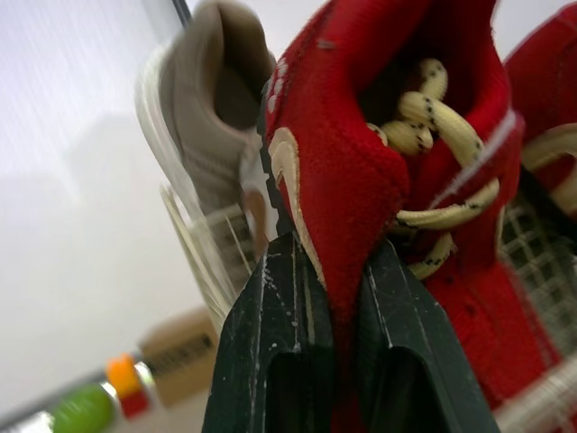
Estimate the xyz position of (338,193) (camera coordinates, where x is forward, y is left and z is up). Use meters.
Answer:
(0.063, -0.009, 0.004)

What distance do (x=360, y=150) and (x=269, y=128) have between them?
0.036 metres

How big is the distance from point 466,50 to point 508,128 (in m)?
0.019

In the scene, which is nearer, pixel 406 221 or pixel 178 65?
pixel 406 221

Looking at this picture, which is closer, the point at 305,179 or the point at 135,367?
the point at 305,179

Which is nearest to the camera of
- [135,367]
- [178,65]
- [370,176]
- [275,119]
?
[370,176]

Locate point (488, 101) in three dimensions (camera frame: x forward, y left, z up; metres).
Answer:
(0.072, -0.041, 0.024)

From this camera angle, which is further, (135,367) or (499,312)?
(135,367)

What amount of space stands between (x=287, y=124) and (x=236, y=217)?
115 millimetres

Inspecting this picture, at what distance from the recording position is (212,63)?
193 mm

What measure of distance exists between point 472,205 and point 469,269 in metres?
0.029

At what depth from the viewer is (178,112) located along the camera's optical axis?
191mm

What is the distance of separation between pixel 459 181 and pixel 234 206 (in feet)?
0.442

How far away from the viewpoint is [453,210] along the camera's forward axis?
7.1cm

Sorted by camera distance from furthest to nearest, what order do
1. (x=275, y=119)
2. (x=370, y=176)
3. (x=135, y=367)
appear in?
(x=135, y=367), (x=275, y=119), (x=370, y=176)

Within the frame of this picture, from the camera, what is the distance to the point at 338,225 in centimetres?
6.4

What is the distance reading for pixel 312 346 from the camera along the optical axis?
0.058 metres

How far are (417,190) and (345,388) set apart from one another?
0.138 feet

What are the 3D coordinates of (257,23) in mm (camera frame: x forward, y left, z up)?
(197, 18, 107)

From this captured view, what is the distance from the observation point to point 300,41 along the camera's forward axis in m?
0.077

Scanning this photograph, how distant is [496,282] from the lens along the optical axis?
10.3 cm

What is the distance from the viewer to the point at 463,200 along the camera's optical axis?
0.072 m

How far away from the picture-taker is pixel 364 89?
0.258ft
